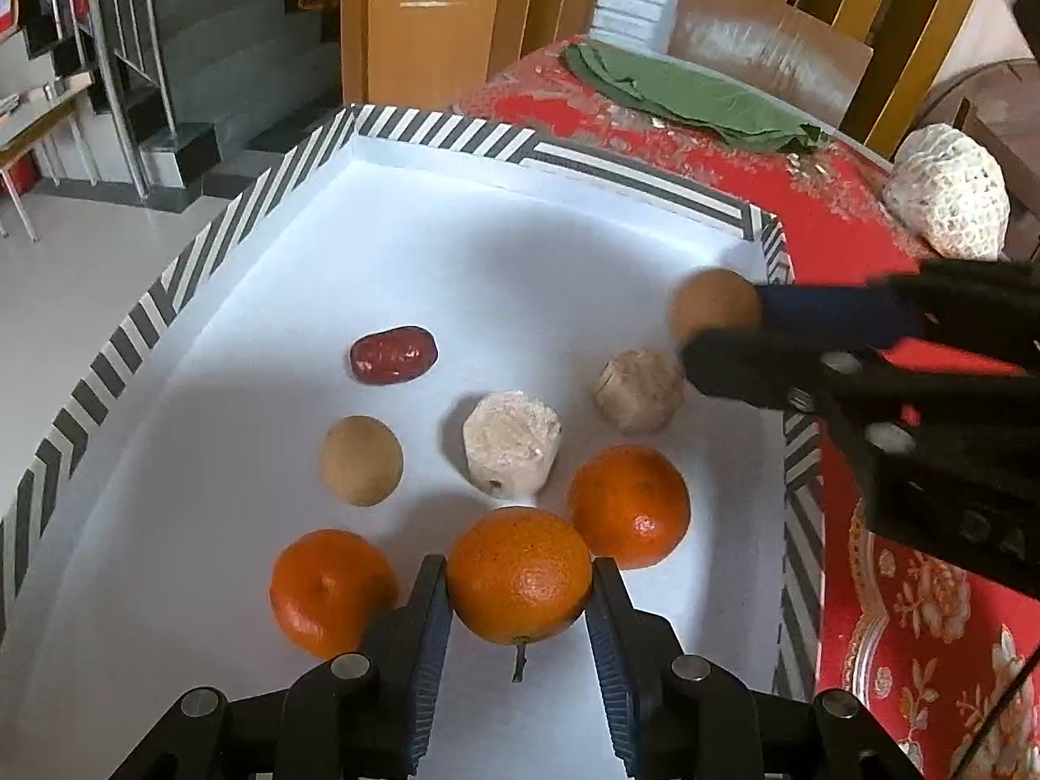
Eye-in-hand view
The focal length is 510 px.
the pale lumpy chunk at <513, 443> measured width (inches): 1
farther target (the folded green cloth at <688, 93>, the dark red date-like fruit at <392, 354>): folded green cloth
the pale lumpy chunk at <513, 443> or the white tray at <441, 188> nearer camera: pale lumpy chunk
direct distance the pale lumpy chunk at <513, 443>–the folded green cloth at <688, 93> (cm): 39
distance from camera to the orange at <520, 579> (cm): 10
